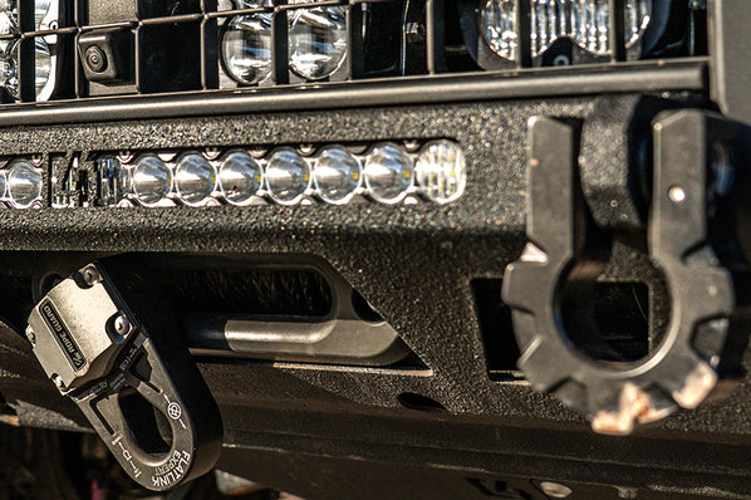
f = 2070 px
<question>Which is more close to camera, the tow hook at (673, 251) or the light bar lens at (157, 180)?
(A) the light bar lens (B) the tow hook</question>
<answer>B</answer>
